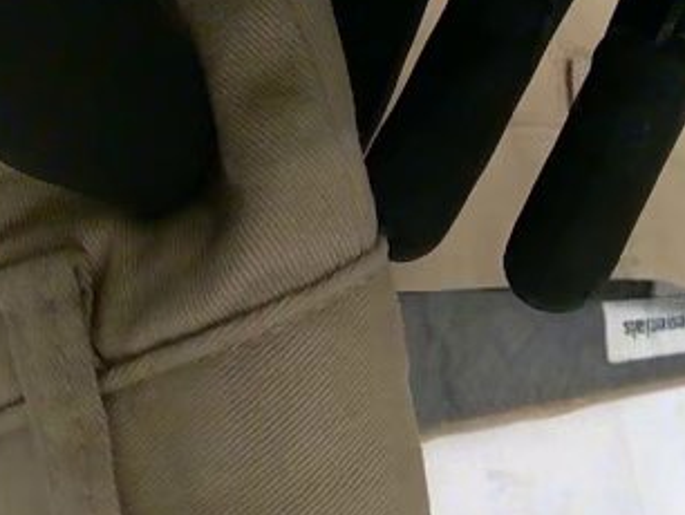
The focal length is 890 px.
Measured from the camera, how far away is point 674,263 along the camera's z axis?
0.850 ft

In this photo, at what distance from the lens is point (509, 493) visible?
0.23 m

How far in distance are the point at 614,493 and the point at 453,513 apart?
0.186ft

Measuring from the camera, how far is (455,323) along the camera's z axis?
221 millimetres

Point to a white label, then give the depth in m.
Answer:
[679, 325], 0.269 m

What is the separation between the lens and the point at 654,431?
25.8cm

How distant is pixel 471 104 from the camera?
132 mm

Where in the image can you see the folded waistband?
(211, 451)

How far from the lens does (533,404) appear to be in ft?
0.76

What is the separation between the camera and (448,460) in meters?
0.22

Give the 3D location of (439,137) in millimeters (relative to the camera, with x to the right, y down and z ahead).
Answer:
(14, -18, 133)

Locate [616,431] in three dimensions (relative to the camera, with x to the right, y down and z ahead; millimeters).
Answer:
(76, 49, 249)

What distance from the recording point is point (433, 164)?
133 mm
